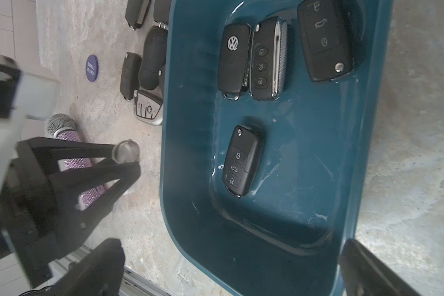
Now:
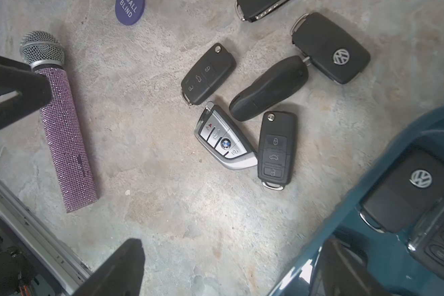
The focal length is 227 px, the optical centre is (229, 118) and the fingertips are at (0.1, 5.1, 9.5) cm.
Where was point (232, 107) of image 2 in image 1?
[141, 82]
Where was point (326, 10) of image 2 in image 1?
out of view
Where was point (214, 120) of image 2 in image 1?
[139, 99]
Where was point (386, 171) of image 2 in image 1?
[220, 53]
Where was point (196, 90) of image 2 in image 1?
[125, 87]
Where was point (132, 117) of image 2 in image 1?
[112, 135]
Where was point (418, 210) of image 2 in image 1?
[243, 64]
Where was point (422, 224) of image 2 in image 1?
[248, 71]
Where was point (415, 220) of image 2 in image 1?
[245, 72]
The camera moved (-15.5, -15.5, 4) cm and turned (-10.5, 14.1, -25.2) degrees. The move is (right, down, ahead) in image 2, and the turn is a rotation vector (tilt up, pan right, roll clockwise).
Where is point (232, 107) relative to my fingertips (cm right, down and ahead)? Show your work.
Same point in image 1: (141, 82)
Lens distortion: small
Without the rotation = (141, 82) rotated by (10.5, -14.1, 25.2) degrees = (102, -25)
Parallax in y = -25 - 107 = -132 px
Pixels from centre = -25 - 118 = -143 px
Depth = (focal length * move down - pixels from centre * move ahead) / parallax = (227 * (-15.5) - (-143) * 4) / (-132) = (-3518.5 - (-572)) / (-132) = -2946.5 / (-132) = 22.3 cm
Right of the camera = (x - centre x) * depth / focal length = (232 - 229) * 22.3 / 227 = 0.3 cm
Down from the camera = (y - centre y) * depth / focal length = (107 - 118) * 22.3 / 227 = -1.1 cm
From the fingertips = (right, down, depth) - fingertips = (0.3, -1.1, 22.3) - (0.1, 5.1, 9.5) = (0.2, -6.2, 12.8) cm
If I closed now, would that point be between the fingertips? no
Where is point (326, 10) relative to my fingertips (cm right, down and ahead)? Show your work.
Same point in image 1: out of view, so can't triangulate
Depth ≈ 21.5 cm
Right of the camera ≈ 9.3 cm
Down from the camera ≈ -9.5 cm
From the fingertips = (right, down, depth) - fingertips = (9.3, -9.5, 21.5) - (0.1, 5.1, 9.5) = (9.2, -14.6, 12.0) cm
If I closed now, would that point be between the fingertips? no
